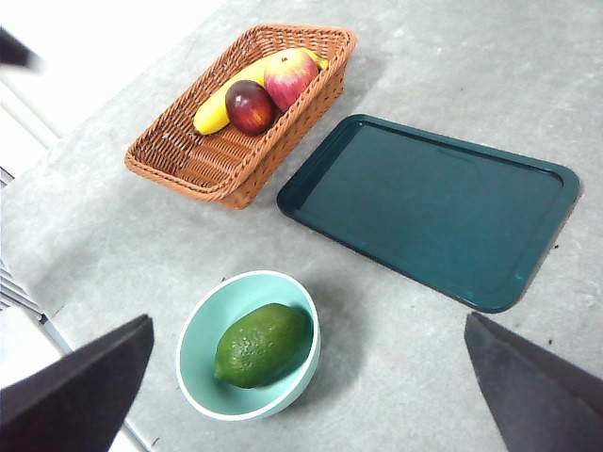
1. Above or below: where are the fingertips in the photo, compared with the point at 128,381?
above
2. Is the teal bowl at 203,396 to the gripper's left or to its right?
left
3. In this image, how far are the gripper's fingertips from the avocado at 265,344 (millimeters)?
~226 millimeters
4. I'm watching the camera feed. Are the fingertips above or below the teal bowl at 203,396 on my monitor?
above
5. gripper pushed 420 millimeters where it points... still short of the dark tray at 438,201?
no
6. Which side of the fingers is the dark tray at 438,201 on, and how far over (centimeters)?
right 12.7 centimeters
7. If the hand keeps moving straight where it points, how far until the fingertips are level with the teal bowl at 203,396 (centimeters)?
~15.3 centimeters
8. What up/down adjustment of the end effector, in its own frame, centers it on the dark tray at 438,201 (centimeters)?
down 5.8 centimeters
